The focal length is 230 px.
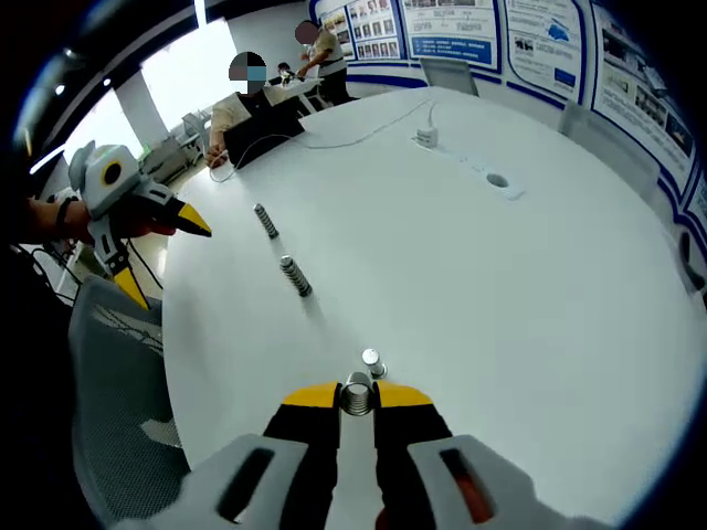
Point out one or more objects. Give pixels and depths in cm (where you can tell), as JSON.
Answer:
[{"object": "white table", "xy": [519, 287], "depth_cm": 21.6}, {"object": "small metal spring", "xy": [357, 389]}, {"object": "bare pin", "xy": [370, 361], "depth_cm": 14.9}]

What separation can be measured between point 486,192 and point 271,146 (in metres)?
0.552

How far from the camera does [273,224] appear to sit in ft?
1.018

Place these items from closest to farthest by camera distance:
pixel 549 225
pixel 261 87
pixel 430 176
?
pixel 549 225 → pixel 430 176 → pixel 261 87

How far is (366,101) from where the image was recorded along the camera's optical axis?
699 mm

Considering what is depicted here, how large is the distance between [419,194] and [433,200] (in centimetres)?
2.4

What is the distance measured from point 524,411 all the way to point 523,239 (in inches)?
8.40

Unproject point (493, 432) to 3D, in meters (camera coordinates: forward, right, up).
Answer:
(0.143, 0.119, -0.140)

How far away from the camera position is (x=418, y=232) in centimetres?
28.3

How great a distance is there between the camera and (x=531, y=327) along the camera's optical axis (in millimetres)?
188

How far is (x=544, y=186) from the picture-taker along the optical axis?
1.003 feet

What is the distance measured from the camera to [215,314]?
26.2cm

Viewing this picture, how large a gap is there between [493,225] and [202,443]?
452 mm

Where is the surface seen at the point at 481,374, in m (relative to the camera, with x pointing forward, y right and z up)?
(0.177, 0.112, -0.093)

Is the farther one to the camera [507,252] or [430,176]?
[430,176]

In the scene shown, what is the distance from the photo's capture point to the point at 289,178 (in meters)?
0.419

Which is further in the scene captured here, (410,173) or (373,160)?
(373,160)

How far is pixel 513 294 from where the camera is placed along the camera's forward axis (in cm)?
21.3
